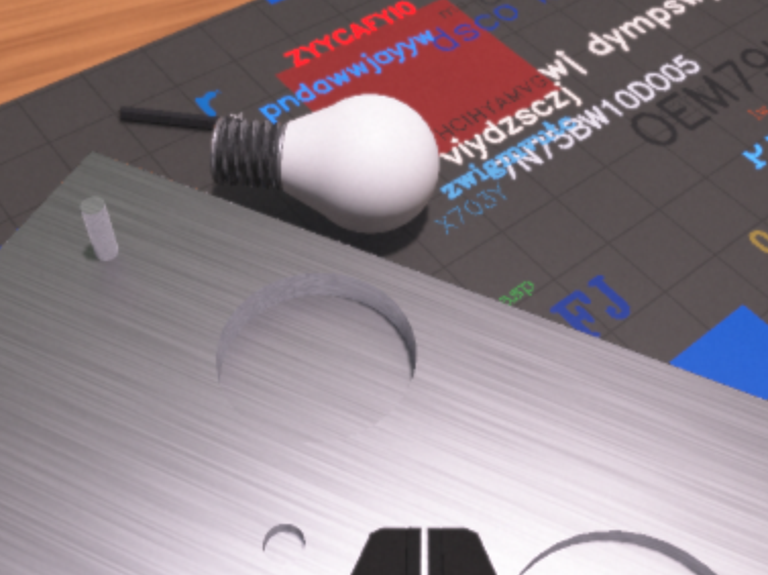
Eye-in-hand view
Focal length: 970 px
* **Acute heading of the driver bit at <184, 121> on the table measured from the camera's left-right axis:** 7°
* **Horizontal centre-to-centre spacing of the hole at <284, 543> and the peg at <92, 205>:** 7.2 cm
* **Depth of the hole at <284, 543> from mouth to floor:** 0.3 cm
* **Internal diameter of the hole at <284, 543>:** 0.7 cm
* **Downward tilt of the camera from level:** 53°
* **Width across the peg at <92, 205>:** 0.5 cm
